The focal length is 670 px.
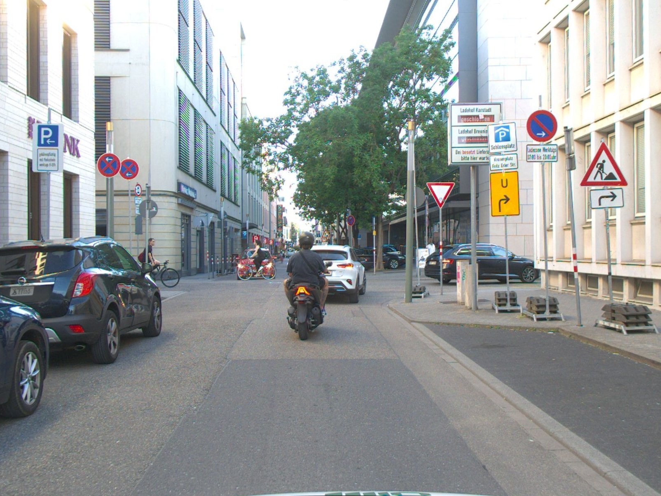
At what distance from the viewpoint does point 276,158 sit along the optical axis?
1459 inches

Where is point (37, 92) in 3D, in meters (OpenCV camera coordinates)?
(-7.83, -3.95, 17.94)

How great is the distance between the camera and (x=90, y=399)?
22.6ft

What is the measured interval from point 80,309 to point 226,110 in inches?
1986

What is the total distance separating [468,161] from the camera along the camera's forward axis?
1406cm

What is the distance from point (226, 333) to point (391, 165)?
2390cm

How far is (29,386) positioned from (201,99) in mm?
38793

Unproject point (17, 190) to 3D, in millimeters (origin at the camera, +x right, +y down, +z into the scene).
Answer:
(-7444, -1294, 15995)

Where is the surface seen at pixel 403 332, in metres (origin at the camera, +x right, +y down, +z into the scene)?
(1.32, 1.46, 12.04)

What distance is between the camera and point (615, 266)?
14.9 m

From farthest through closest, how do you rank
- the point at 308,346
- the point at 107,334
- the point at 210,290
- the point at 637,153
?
the point at 210,290, the point at 637,153, the point at 308,346, the point at 107,334

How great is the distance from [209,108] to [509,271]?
92.4 ft

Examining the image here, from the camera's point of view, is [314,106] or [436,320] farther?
[314,106]

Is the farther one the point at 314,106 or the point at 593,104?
the point at 314,106

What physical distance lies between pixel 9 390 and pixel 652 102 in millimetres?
12428

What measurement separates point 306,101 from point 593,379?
31192 mm

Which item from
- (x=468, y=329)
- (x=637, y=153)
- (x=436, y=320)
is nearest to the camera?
(x=468, y=329)

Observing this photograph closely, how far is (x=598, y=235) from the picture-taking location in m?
15.9

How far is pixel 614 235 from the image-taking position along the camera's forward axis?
15465mm

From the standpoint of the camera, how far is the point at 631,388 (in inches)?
275

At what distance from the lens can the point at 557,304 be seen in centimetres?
1529

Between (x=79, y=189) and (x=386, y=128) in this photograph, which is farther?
(x=386, y=128)

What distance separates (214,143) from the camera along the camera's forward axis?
4948cm
